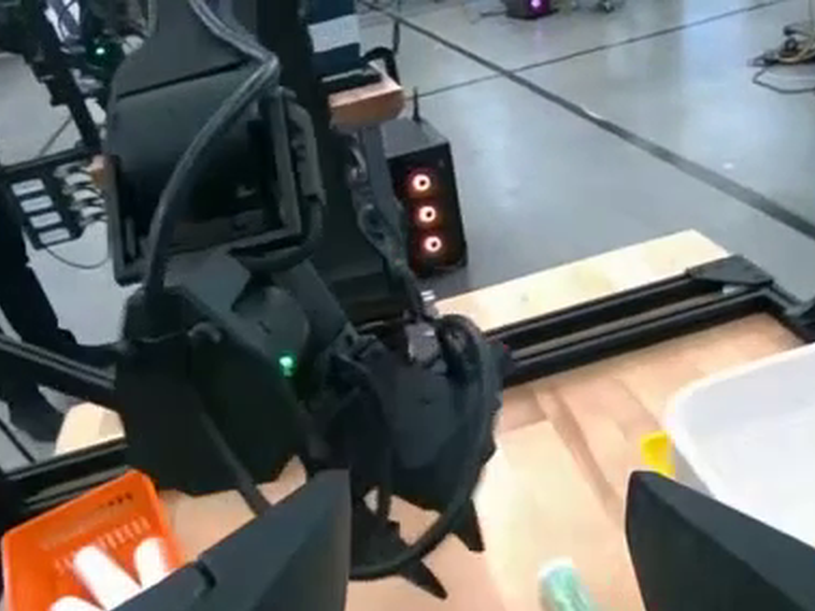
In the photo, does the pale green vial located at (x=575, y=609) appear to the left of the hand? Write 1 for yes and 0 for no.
0
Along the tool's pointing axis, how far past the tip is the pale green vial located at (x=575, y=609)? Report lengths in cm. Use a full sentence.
The approach depth from the fingertips to the pale green vial located at (x=575, y=609) is about 26.6 centimeters.
